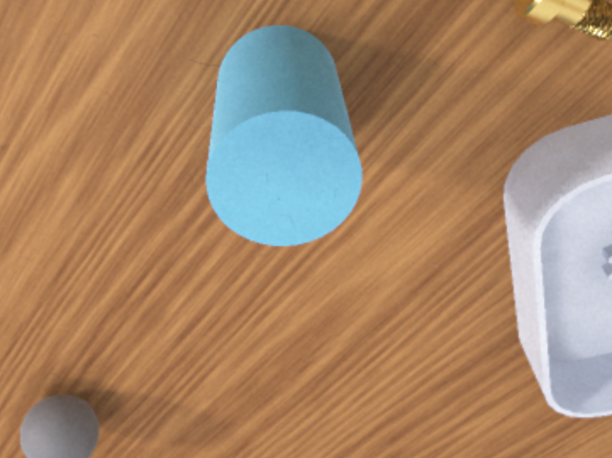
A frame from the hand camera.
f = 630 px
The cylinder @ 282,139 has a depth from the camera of 18.5 cm.
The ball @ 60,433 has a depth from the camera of 31.9 cm.
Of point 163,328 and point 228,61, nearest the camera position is point 228,61.
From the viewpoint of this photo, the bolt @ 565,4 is 22.9 cm away.
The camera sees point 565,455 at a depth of 41.1 cm.
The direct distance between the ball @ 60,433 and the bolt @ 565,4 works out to 30.0 cm.
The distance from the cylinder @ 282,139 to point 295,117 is 0.8 cm.
